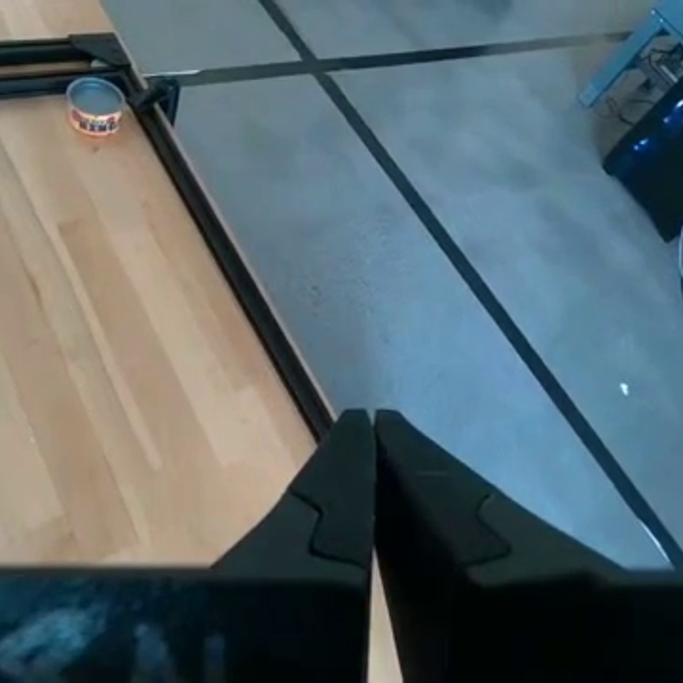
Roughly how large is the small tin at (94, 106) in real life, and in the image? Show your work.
Actual size ≈ 6.4 cm
Edges: (69, 106), (126, 106)
Size in the image = 126 - 69 = 57 px
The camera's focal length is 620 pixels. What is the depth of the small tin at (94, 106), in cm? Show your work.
Depth = focal length × actual size / size in the image = 620 × 6.4 / 57 = 69.6 cm
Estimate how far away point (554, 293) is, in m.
2.184
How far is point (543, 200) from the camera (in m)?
2.446
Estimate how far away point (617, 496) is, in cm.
181.1
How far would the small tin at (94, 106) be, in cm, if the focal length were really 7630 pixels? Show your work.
Depth = focal length × actual size / size in the image = 7630 × 6.4 / 57 = 856.7 cm
